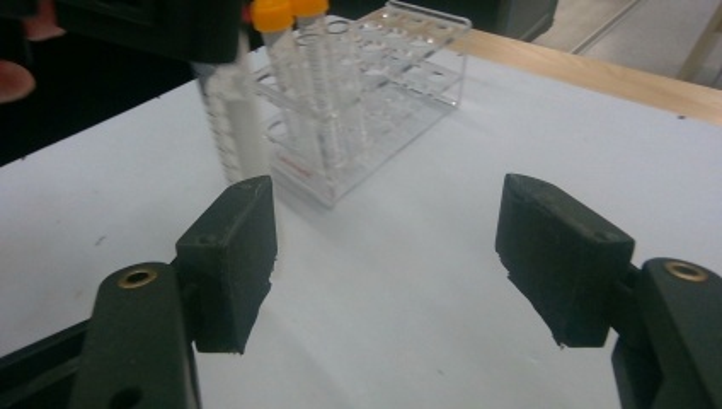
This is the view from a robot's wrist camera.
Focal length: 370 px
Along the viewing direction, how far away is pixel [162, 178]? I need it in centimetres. Roughly 29.1 centimetres
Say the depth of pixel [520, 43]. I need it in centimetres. Roughly 43.7 centimetres
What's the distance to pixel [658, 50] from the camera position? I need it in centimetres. Roughly 169.2 centimetres
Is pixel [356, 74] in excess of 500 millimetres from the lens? No
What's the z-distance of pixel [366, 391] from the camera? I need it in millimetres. Roughly 173 millimetres
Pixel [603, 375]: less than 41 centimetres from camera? Yes
